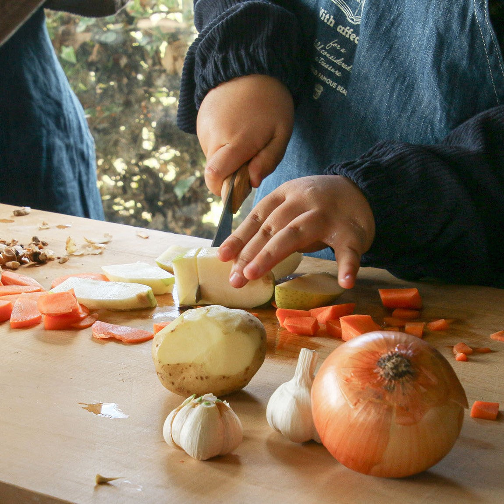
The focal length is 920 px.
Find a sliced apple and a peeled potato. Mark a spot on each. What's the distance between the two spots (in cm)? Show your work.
Sliced apple: at (108, 294), depth: about 74.7 cm
Peeled potato: at (209, 351), depth: about 59.6 cm
Difference across the image: about 9.3 cm
Depth difference = 74.7 - 59.6 = 15.1 cm
Distance = sqrt(difference across the image^2 + depth difference^2) = sqrt(9.3^2 + 15.1^2) = 17.7 cm
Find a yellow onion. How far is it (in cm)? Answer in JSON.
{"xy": [387, 405], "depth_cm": 50.5}
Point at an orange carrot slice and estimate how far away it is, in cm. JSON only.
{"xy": [120, 332], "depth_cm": 68.9}
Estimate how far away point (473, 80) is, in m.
0.80
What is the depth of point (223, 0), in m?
0.92
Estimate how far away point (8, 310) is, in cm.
71.2
